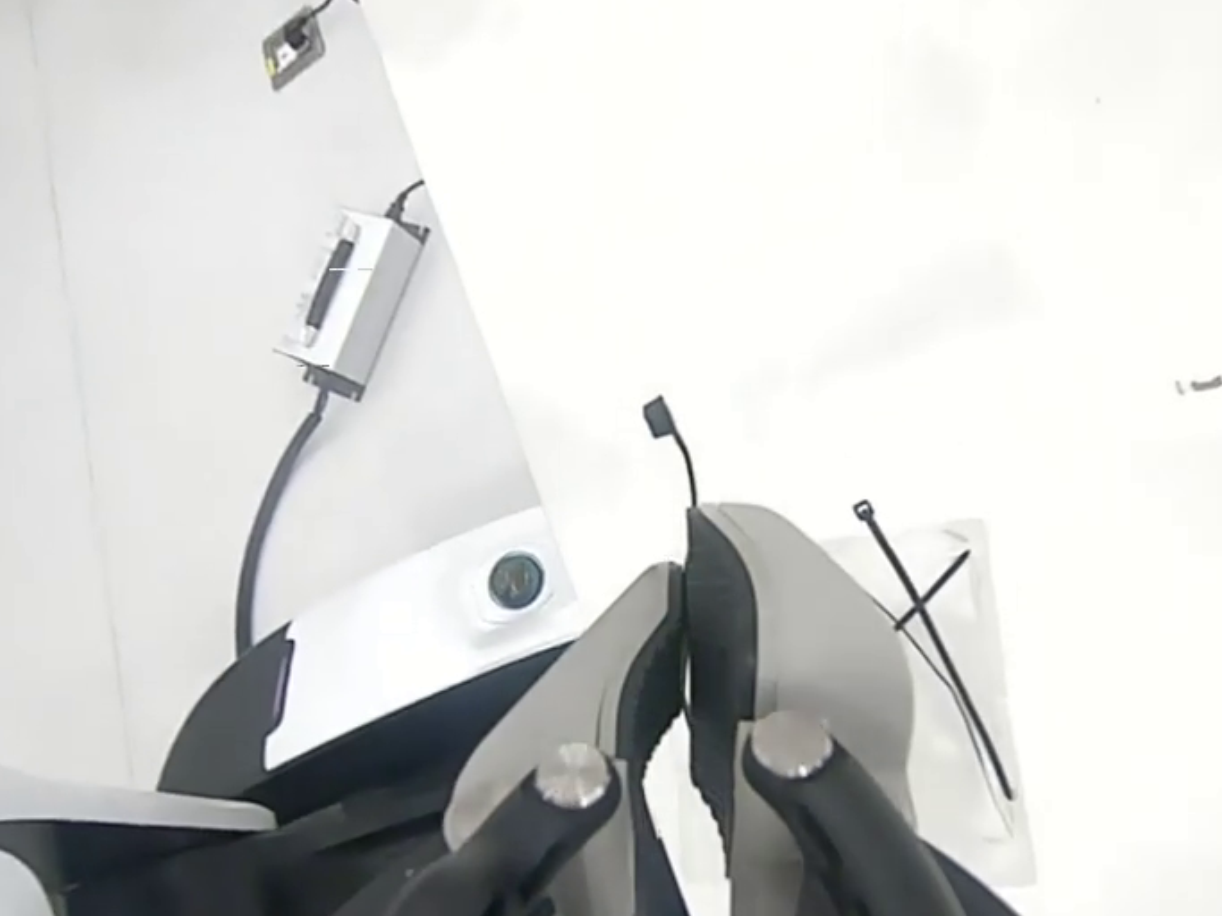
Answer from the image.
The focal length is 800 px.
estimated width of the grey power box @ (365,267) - 13.9 cm
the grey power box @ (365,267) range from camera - 119.4 cm
